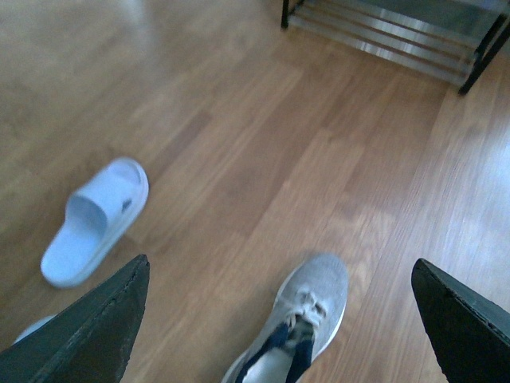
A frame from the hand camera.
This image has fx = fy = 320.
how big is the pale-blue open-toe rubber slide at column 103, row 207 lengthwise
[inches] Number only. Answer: 9.3
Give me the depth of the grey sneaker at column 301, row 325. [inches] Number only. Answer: 15.6
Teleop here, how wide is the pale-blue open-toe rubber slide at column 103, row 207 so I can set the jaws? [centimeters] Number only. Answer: 10.0
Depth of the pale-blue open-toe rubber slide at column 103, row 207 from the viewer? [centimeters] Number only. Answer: 49.9
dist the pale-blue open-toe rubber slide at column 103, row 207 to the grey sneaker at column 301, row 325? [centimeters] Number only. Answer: 34.5
